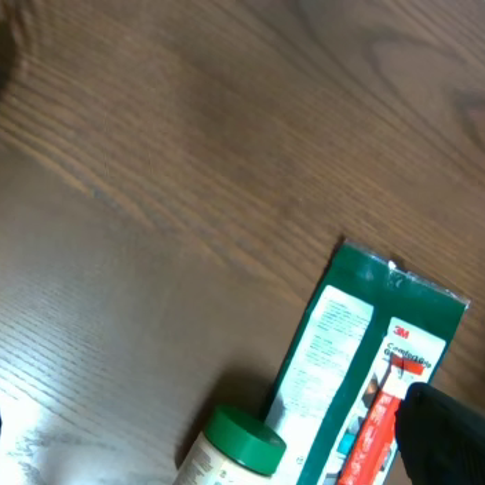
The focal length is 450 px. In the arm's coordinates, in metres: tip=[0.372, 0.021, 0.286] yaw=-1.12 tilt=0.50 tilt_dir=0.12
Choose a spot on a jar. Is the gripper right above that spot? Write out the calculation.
Jar: at (233, 460)
Spot straight below the gripper: (132, 291)
Error right in the image ≈ 0.074 m
Error up in the image ≈ -0.124 m
Image right, in the arm's axes = (cos(yaw), sin(yaw)) = (cos(-1.12), sin(-1.12)) = (0.436, -0.900)
Image up, in the arm's axes = (-sin(yaw), cos(yaw)) = (0.900, 0.436)
Move = error right · image right + error up · image up = 0.074 · (0.436, -0.900) + (-0.124) · (0.900, 0.436) = (-0.079, -0.121) m
Goal = tip + move = (0.372, 0.021) + (-0.079, -0.121) = (0.293, -0.100) m
Length of the move = √((-0.079)² + (-0.121)²) = 0.145 m
Lined up (within 0.02 m)? 0.145 ≥ 0.02, so no
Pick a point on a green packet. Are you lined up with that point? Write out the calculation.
Green packet: at (382, 316)
Spot straight below the gripper: (132, 291)
Error right in the image ≈ 0.224 m
Error up in the image ≈ -0.022 m
Image right, in the arm's axes = (cos(yaw), sin(yaw)) = (cos(-1.12), sin(-1.12)) = (0.436, -0.900)
Image up, in the arm's axes = (-sin(yaw), cos(yaw)) = (0.900, 0.436)
Move = error right · image right + error up · image up = 0.224 · (0.436, -0.900) + (-0.022) · (0.900, 0.436) = (0.078, -0.211) m
Goal = tip + move = (0.372, 0.021) + (0.078, -0.211) = (0.450, -0.190) m
Length of the move = √(0.078² + (-0.211)²) = 0.225 m
Lined up (within 0.02 m)? 0.225 ≥ 0.02, so no
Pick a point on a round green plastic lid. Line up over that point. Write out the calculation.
Round green plastic lid: at (239, 434)
Spot straight below the gripper: (132, 291)
Error right in the image ≈ 0.079 m
Error up in the image ≈ -0.105 m
Image right, in the arm's axes = (cos(yaw), sin(yaw)) = (cos(-1.12), sin(-1.12)) = (0.436, -0.900)
Image up, in the arm's axes = (-sin(yaw), cos(yaw)) = (0.900, 0.436)
Move = error right · image right + error up · image up = 0.079 · (0.436, -0.900) + (-0.105) · (0.900, 0.436) = (-0.060, -0.117) m
Goal = tip + move = (0.372, 0.021) + (-0.060, -0.117) = (0.312, -0.096) m
Length of the move = √((-0.060)² + (-0.117)²) = 0.131 m
Lined up before the move (within 0.02 m)? 0.131 ≥ 0.02, so no
